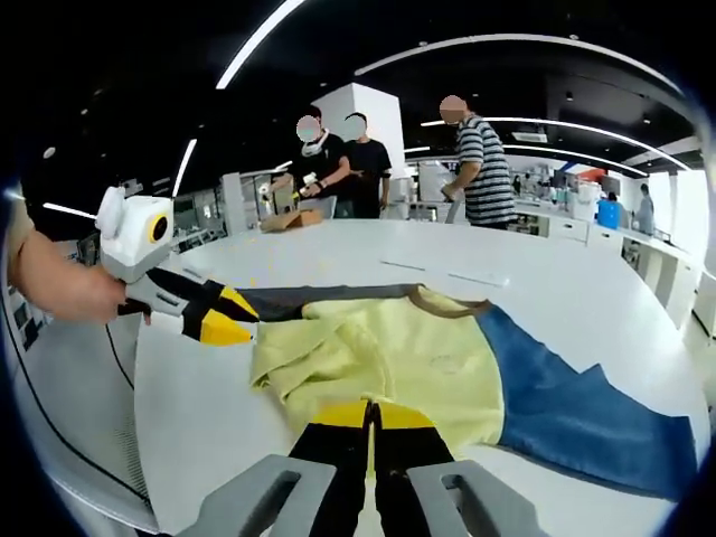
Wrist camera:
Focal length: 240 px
A string stretched from pixel (565, 225) to pixel (337, 273) would measure 213 centimetres.
A string stretched from pixel (218, 367) to pixel (294, 214) would measure 120 centimetres.
A string stretched from pixel (394, 322) to pixel (427, 358) would measure 8 centimetres.
From the lens, pixel (394, 322) is about 30 centimetres away.
